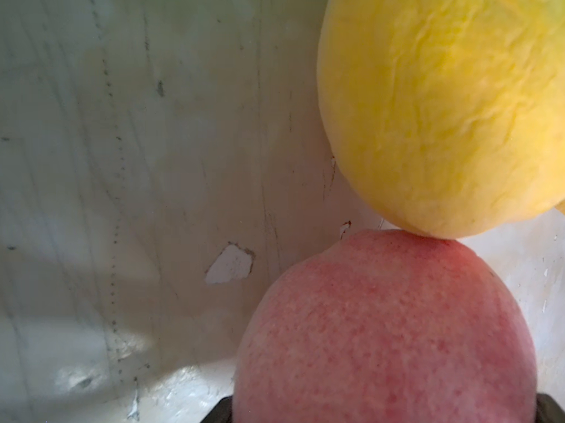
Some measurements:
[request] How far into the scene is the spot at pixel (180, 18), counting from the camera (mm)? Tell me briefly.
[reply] The estimated depth of the spot at pixel (180, 18) from the camera is 93 millimeters.
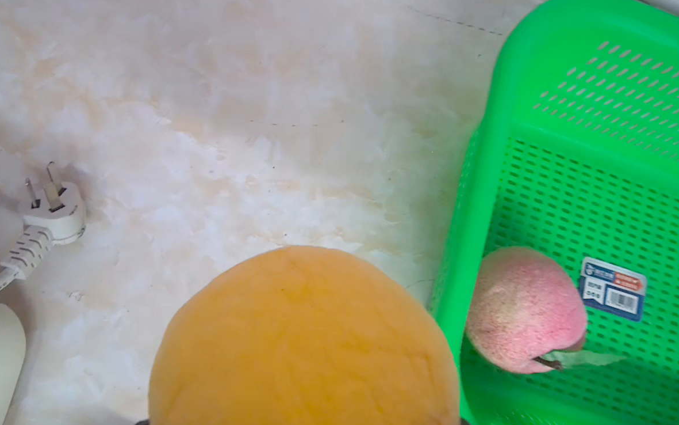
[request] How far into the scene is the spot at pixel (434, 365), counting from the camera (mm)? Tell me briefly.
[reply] The estimated depth of the spot at pixel (434, 365) from the camera is 80 millimeters.
